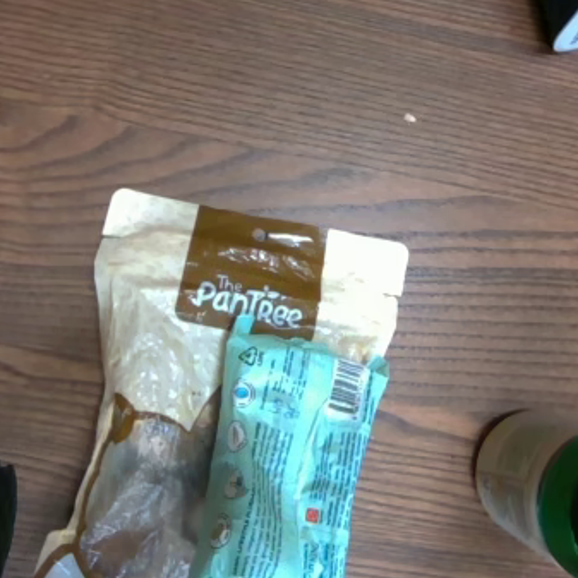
Prompt: If this photo were flipped upside down, would the green lid appear below the teal packet at (301, 395)?
Response: no

Prompt: Which way would a fan aimed from the bottle at (537, 450) at the teal packet at (301, 395) push the air, left or right as seen by the camera?
Response: left

Prompt: Does the teal packet at (301, 395) sit sideways between the bottle at (537, 450) and the image's left edge?
Response: yes

Prompt: To slide the green lid toward the centre of the photo, which side of it should I push, right or left?
Response: right

Prompt: Looking at a transparency of this image from its reverse side, is the green lid to the right or left?
Response: left

